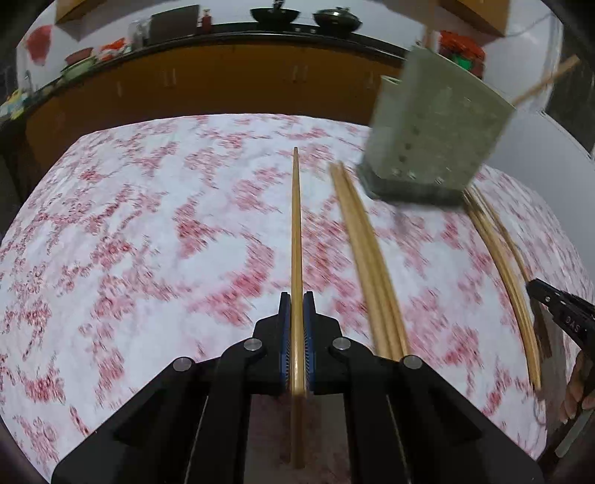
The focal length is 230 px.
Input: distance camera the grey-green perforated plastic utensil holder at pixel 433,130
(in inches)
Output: Approximately 5.9 in.
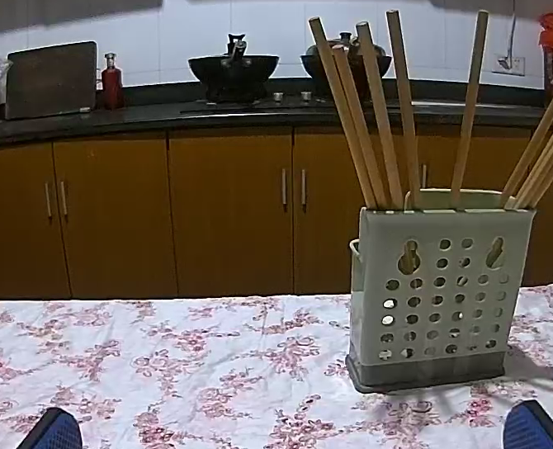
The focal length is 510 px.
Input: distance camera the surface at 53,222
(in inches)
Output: Approximately 62.3 in.
